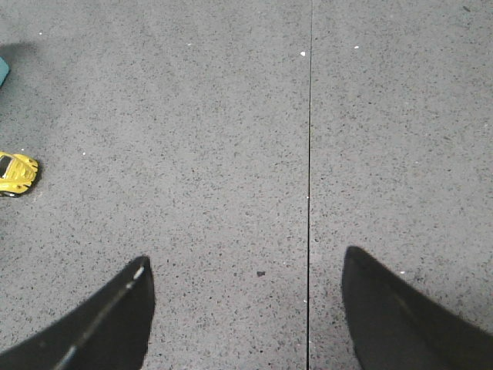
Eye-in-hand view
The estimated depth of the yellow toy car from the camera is 40.6 centimetres.
